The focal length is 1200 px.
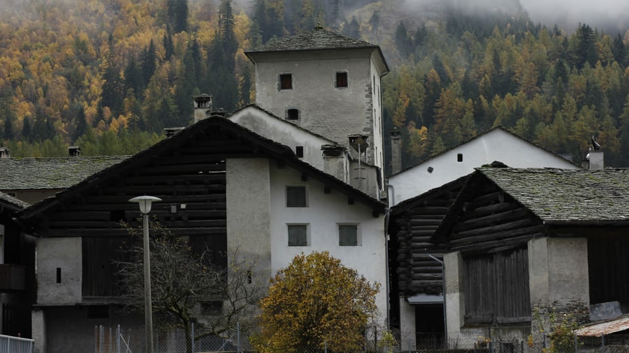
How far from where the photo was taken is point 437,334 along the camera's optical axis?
5453cm

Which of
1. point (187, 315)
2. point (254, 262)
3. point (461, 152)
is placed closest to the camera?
point (187, 315)

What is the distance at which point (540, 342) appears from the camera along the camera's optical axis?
34812 millimetres

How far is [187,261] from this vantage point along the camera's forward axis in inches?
1820

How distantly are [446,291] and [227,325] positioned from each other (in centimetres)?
837

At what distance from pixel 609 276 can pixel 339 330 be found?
9582 mm

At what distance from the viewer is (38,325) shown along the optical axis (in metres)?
48.3

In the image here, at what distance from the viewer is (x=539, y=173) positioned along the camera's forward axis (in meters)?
39.2

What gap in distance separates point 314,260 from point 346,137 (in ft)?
116

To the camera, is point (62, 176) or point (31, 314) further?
point (62, 176)

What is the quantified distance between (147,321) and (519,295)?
475 inches

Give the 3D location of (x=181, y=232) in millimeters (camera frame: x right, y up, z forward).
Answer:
(-5432, -2296, 48812)

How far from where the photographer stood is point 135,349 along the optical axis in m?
44.2

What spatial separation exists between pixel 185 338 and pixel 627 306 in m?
15.1

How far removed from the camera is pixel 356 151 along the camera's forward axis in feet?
235

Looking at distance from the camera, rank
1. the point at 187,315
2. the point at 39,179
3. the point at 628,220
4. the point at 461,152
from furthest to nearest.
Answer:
the point at 461,152
the point at 39,179
the point at 187,315
the point at 628,220

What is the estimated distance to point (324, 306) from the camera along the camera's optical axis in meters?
41.5

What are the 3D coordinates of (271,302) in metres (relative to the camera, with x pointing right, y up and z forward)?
(-1.51, -4.45, 42.16)

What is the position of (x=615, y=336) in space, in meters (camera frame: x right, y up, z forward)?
(7.81, -4.17, 31.09)

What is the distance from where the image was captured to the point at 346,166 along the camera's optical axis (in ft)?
204

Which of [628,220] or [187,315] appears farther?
[187,315]

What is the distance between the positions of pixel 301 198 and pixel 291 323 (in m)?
9.82

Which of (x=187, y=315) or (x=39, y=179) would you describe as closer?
(x=187, y=315)
